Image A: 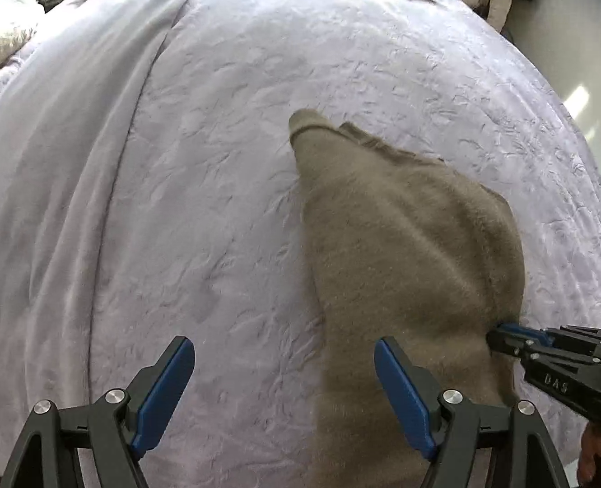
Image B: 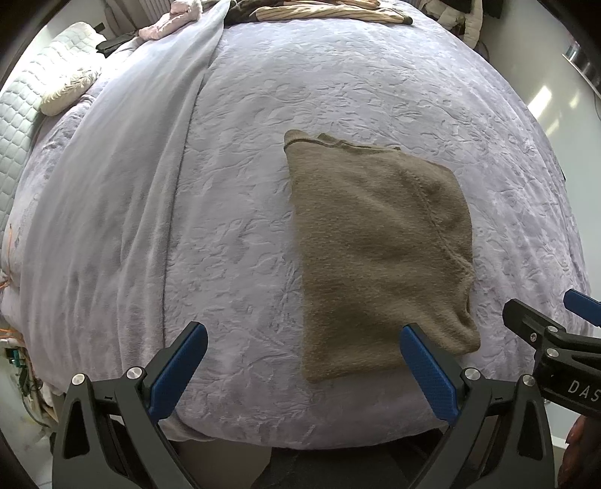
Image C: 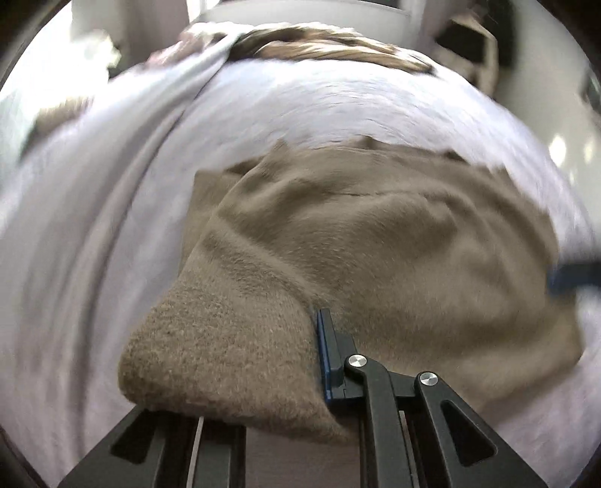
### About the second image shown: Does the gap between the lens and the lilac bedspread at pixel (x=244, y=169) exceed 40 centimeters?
No.

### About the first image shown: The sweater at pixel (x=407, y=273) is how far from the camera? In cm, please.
About 15.8 centimeters.

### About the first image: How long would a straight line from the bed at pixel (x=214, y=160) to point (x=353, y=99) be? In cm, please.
About 17.1 centimeters.

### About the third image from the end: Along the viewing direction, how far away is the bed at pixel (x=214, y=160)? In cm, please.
About 24.6 centimeters.

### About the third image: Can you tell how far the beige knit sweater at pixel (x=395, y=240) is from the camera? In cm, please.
About 15.0 centimeters.

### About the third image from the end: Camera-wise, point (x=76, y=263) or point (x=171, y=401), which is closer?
Point (x=171, y=401).

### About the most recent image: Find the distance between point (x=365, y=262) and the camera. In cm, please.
About 14.4 centimeters.

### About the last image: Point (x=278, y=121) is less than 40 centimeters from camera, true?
Yes.

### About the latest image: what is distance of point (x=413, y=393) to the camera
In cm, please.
About 6.5 centimeters.

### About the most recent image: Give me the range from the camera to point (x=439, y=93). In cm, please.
About 38.0 centimeters.

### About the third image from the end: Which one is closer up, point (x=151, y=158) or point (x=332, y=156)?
Point (x=332, y=156).

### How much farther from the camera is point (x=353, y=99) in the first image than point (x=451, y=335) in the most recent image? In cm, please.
16.4 centimeters.

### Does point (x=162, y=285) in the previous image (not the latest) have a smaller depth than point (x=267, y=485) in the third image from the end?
No.

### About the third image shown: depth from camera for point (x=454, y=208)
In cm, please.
About 17.7 centimeters.

